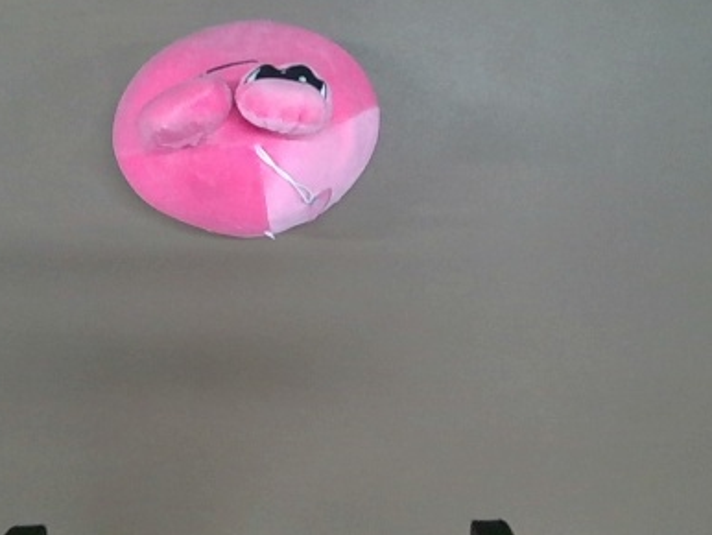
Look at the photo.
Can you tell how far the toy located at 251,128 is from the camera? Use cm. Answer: about 43.1 cm
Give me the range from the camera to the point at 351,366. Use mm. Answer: about 616 mm
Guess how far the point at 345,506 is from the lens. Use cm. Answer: about 64.0 cm
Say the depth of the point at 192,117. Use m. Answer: about 0.401 m
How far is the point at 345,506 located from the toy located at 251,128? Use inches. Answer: about 14.5 in
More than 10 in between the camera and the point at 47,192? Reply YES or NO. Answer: YES
